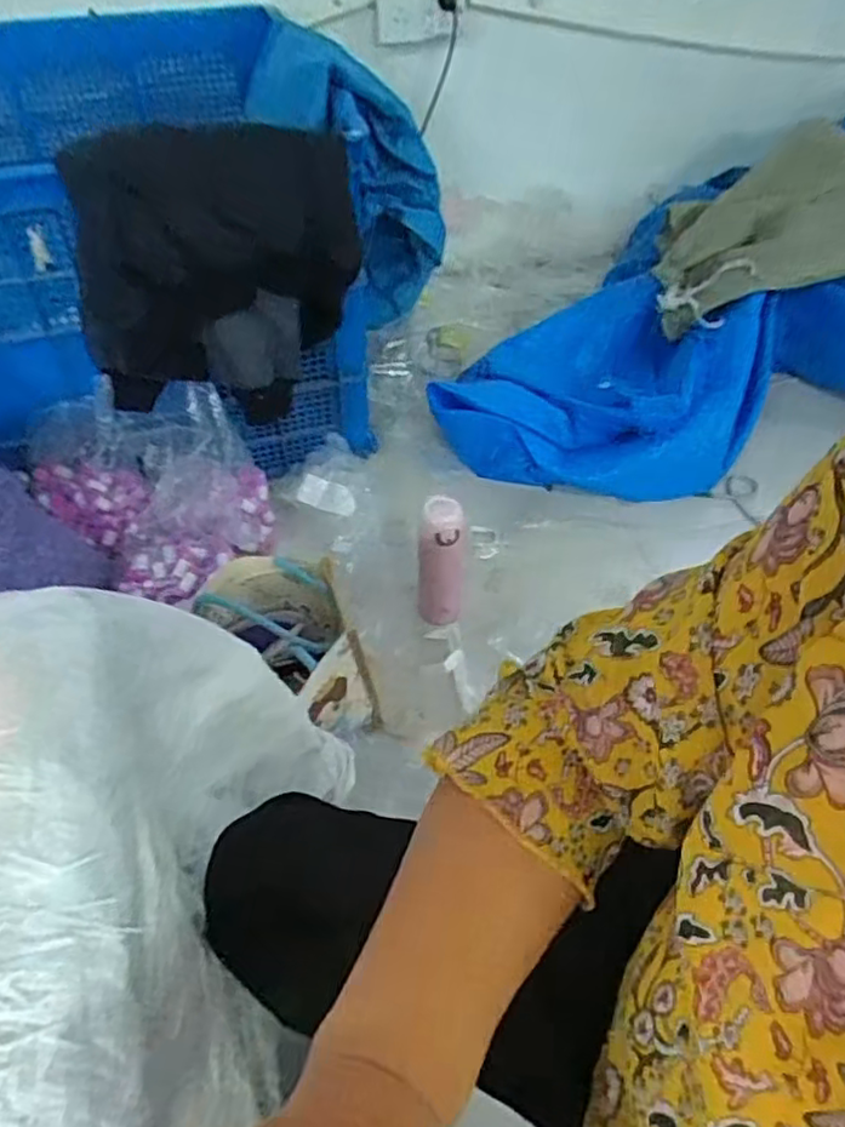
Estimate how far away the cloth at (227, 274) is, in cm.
100.0
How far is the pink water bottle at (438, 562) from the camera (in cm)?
108.0
